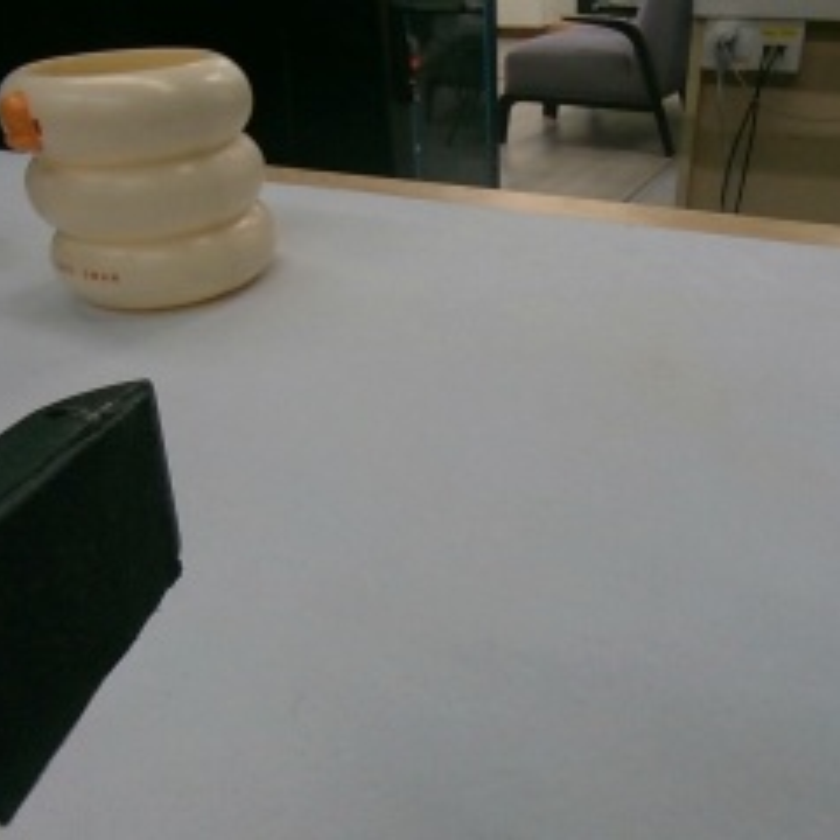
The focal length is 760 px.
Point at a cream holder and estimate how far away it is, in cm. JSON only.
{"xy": [145, 169], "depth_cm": 31.4}
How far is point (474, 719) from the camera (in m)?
0.159
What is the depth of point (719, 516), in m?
0.211
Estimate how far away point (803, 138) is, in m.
1.398
